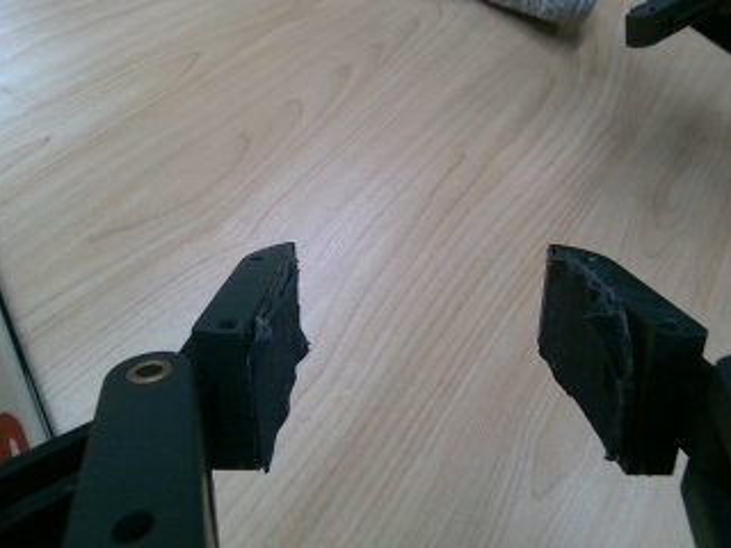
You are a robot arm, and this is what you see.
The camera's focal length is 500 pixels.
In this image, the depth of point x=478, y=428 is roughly 0.225 m.
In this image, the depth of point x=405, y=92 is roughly 0.319 m.
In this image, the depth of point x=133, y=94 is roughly 0.263 m.
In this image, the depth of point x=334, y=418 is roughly 0.210 m.
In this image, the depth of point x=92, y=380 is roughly 0.194 m.
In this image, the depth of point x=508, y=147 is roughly 0.320 m.
